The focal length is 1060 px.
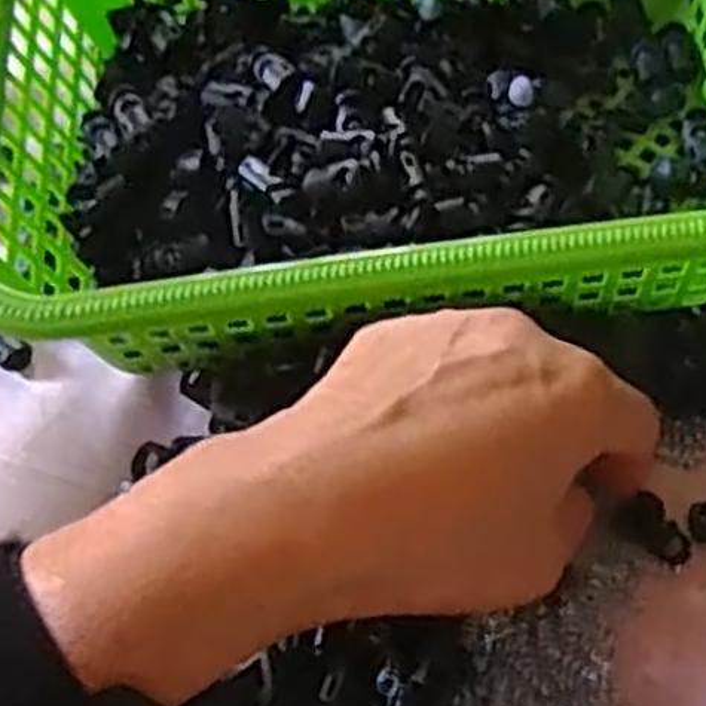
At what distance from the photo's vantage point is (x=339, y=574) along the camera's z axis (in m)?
0.24

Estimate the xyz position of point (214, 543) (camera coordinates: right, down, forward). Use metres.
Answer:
(-0.029, 0.041, 0.228)

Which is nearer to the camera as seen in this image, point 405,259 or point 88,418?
point 405,259

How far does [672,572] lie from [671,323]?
3.43 inches

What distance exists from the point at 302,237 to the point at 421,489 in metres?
0.15

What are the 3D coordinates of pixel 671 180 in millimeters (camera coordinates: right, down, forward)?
(118, -63, 392)

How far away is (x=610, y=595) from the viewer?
337mm

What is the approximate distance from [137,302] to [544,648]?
0.538 feet

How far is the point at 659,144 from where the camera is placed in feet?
1.41

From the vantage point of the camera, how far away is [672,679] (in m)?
0.33

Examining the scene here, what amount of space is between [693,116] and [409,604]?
26.5 cm

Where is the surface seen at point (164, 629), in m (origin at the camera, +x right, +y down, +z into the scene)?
(-0.040, 0.059, 0.224)

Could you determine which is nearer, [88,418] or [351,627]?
[351,627]

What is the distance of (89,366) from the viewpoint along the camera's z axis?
1.347 feet

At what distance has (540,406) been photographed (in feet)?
0.85

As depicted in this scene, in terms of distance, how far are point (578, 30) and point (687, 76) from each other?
1.93 inches

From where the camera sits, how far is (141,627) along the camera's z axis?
0.22m

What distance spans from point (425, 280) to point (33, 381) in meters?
0.17

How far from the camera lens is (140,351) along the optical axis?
376 millimetres

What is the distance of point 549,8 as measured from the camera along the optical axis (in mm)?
455
